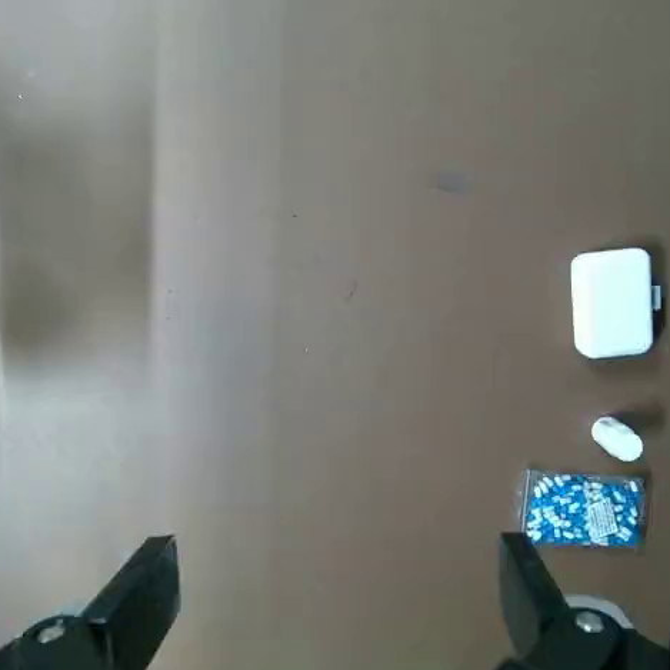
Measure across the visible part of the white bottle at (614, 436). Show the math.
Physical size ≈ 5.9 cm
Endpoints: (595, 421), (638, 456)
Size in the image = √((638 − 595)² + (456 − 421)²) = 55 px
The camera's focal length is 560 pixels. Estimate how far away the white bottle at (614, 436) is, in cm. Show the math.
Distance = focal length × physical size ÷ size in the image = 560 × 5.9 ÷ 55 = 60.1 cm
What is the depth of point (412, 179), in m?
0.567
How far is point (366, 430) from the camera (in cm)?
60.8
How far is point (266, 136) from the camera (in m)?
0.560
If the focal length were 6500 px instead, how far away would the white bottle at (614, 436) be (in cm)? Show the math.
Distance = focal length × physical size ÷ size in the image = 6500 × 5.9 ÷ 55 = 697.3 cm
